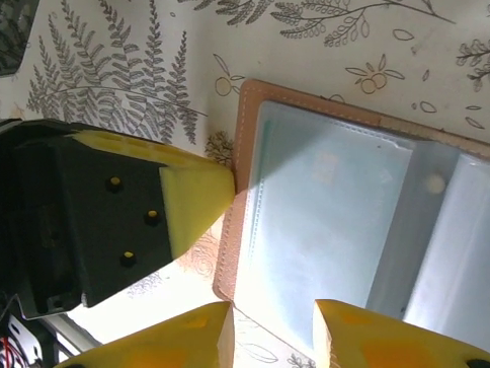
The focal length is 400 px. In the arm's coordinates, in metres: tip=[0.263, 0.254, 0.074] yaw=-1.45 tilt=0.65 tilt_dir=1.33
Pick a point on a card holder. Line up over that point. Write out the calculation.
Card holder: at (348, 220)
Where the gripper would land: (360, 245)
Offset right in the picture ≈ -0.004 m
Offset up in the picture ≈ 0.008 m
Picture right, in the arm's axes = (cos(yaw), sin(yaw)) = (cos(-1.45), sin(-1.45)) = (0.121, -0.993)
Picture up, in the arm's axes = (-sin(yaw), cos(yaw)) = (0.993, 0.121)
Move = offset right · picture right + offset up · picture up = -0.004 · (0.121, -0.993) + 0.008 · (0.993, 0.121) = (0.007, 0.005) m
Goal = tip + move = (0.263, 0.254) + (0.007, 0.005) = (0.270, 0.259) m
Distance to move = √(0.007² + 0.005²) = 0.009 m
Lined up before the move (within 0.02 m)? 0.009 < 0.02, so yes
